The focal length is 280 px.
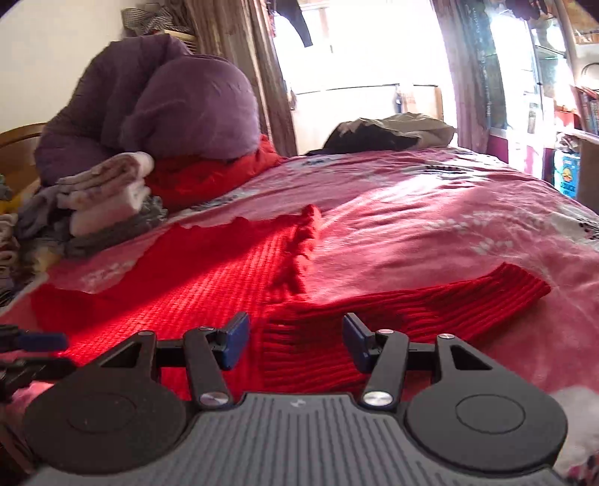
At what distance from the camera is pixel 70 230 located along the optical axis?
48.1cm

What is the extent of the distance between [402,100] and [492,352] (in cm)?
355.2

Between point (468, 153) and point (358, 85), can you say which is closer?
point (468, 153)

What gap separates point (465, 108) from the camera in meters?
1.683

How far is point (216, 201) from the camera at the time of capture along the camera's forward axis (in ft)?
2.315

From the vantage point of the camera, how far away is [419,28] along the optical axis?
2339 mm

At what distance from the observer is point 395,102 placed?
117.15 inches

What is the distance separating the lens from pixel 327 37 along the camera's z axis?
2777 millimetres

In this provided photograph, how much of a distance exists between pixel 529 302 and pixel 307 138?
11.453ft

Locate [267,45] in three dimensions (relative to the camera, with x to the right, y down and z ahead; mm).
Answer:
(-228, -1682, 1794)

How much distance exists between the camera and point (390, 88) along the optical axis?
2903 millimetres

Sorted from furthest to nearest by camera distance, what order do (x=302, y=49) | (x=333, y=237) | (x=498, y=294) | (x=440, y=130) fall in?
(x=302, y=49), (x=440, y=130), (x=333, y=237), (x=498, y=294)

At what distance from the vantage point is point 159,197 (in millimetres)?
641

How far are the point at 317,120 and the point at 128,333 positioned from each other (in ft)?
11.490

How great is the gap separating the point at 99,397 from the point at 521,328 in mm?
268

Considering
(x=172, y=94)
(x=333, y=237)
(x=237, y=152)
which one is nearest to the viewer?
(x=333, y=237)

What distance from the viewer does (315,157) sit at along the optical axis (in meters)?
1.029

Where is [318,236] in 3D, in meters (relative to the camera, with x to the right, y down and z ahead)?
(0.031, -0.021, 0.382)

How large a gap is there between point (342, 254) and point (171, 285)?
8.39 inches

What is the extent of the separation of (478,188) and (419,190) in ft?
0.443

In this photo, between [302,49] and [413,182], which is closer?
[413,182]

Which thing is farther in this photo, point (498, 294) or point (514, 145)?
point (514, 145)

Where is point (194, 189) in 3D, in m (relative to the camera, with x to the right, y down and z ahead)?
(-0.268, -0.166, 0.689)
